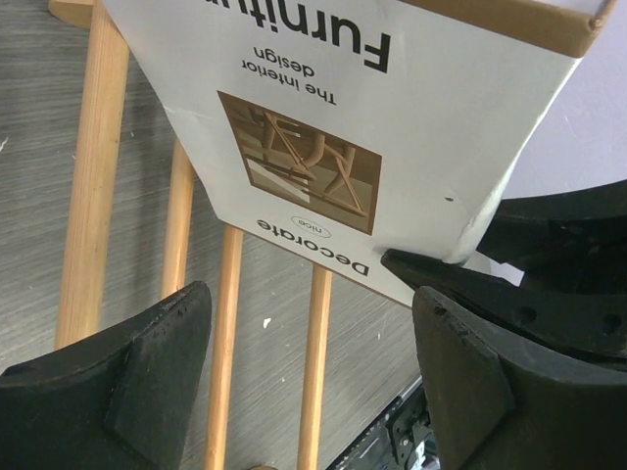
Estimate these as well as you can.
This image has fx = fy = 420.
The distance from the camera to the surface at (39, 301) is 0.262 m.
By my estimate, the surface at (241, 352) is 0.373 m from the camera.
From the lens, the surface at (112, 109) is about 0.168 m away.
